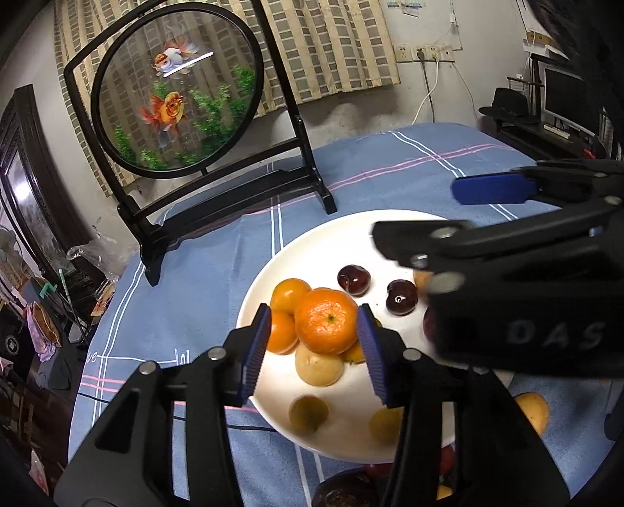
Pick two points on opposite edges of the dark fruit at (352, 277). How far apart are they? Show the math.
Physical span ≈ 3.2 cm
Opposite edges: (341, 268), (367, 290)
Span in the image = sqrt((367 - 341)^2 + (290 - 268)^2) = 34 px
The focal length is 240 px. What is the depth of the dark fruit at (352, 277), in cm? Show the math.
Depth = focal length * physical span / span in the image = 240 * 3.2 / 34 = 22.6 cm
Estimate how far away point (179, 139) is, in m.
0.308
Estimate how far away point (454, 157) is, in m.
0.357
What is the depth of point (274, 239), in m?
0.349
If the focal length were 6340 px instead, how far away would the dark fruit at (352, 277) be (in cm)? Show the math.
Depth = focal length * physical span / span in the image = 6340 * 3.2 / 34 = 596.7 cm
